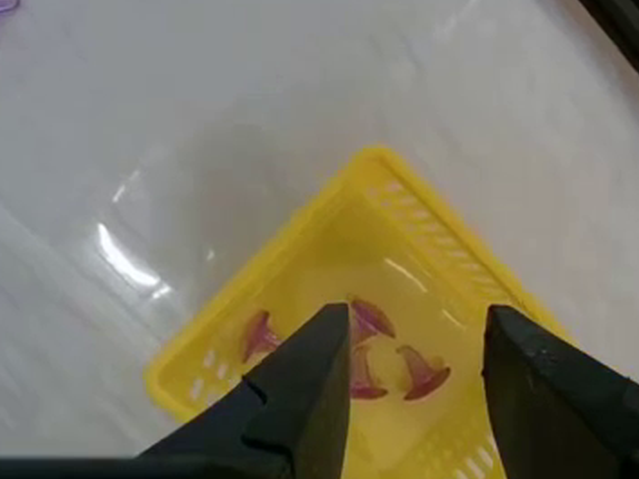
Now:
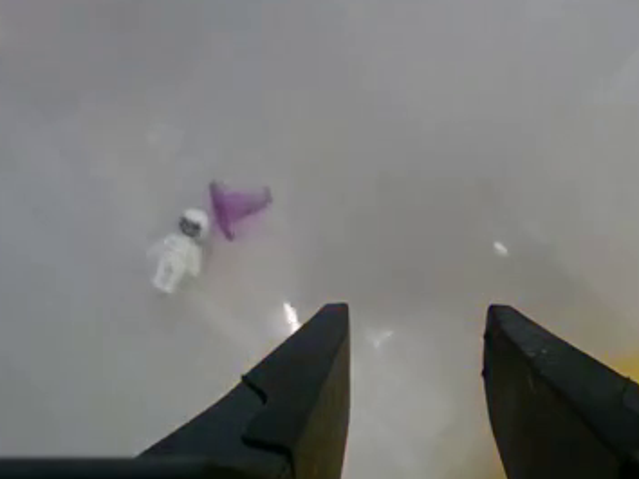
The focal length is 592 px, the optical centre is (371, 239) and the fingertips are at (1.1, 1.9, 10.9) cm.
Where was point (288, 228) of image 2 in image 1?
[37, 34]
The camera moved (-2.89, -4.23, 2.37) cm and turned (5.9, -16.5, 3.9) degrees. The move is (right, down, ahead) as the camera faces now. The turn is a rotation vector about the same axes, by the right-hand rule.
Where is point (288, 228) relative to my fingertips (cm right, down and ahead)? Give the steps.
Same point in image 1: (37, 34)
Lens distortion: small
Without the rotation = (37, 34) rotated by (-5.9, 16.5, -3.9) degrees = (231, 133)
Shift in y = 133 - 228 = -95 px
Pixels from centre = 133 - 239 = -106 px
Depth = (focal length × move down - pixels from centre × move ahead) / shift = (592 × (-4.23) - (-106) × 2.37) / (-95) = (-2504.16 - (-251.22)) / (-95) = -2252.94 / (-95) = 23.7 cm
Right of the camera = (x - centre x) × depth / focal length = (288 - 371) × 23.7 / 592 = -3.3 cm
Down from the camera = (y - centre y) × depth / focal length = (228 - 239) × 23.7 / 592 = -0.4 cm
From the fingertips = (right, down, depth) - fingertips = (-3.3, -0.4, 23.7) - (1.1, 1.9, 10.9) = (-4.4, -2.3, 12.8) cm
Between the fingers? no
